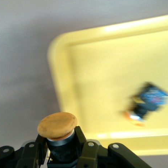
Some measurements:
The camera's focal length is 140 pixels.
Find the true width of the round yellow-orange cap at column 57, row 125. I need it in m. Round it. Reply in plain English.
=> A grasp on the round yellow-orange cap at column 57, row 125 requires a jaw opening of about 0.04 m.
